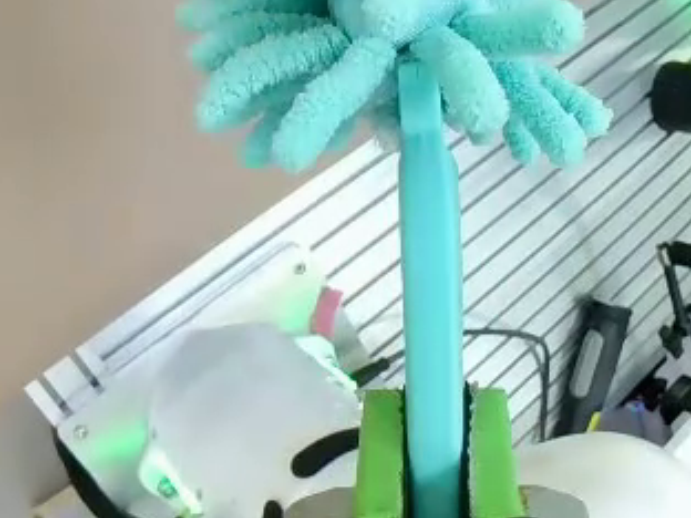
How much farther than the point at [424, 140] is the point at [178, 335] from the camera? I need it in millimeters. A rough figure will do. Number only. 463
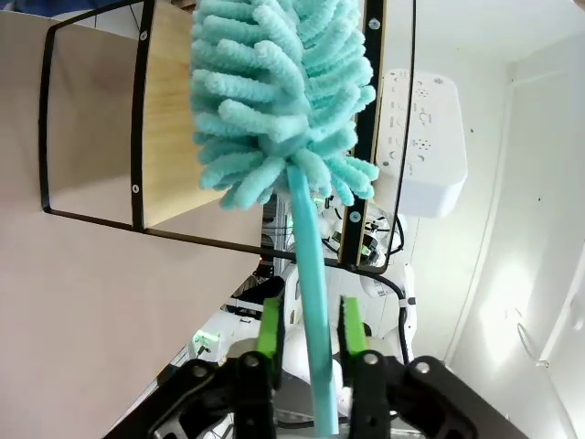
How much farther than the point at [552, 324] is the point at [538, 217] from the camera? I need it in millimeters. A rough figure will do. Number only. 447
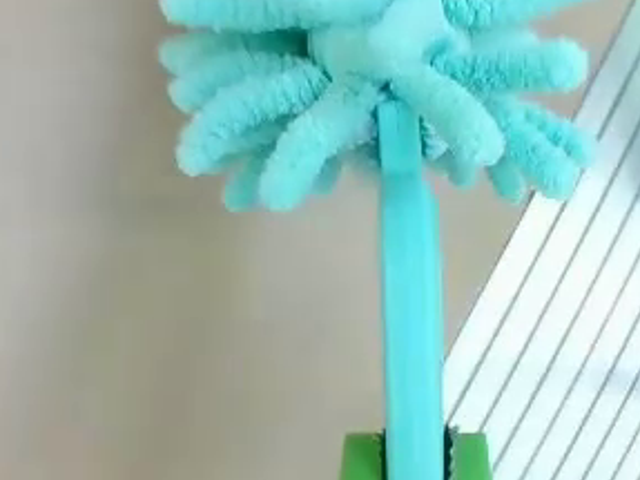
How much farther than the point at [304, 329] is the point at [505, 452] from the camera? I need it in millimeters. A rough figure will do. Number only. 205
